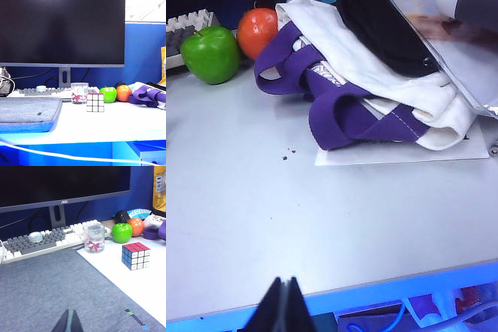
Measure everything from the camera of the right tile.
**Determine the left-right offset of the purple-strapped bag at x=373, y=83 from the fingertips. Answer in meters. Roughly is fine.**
right 0.06 m

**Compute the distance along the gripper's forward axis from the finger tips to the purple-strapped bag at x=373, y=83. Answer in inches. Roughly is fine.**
9 in

